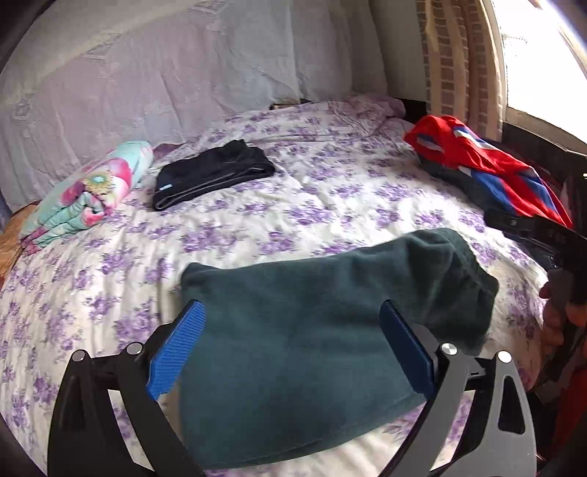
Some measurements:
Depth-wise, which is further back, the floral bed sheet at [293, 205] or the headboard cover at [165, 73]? the headboard cover
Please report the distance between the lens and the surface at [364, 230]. approximately 28.2 cm
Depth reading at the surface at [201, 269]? approximately 21.1 cm
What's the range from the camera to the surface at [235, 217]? approximately 33.3 cm
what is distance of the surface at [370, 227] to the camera approximately 28.6 cm
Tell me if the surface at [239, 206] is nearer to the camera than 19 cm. nope
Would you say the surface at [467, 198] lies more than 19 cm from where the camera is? yep
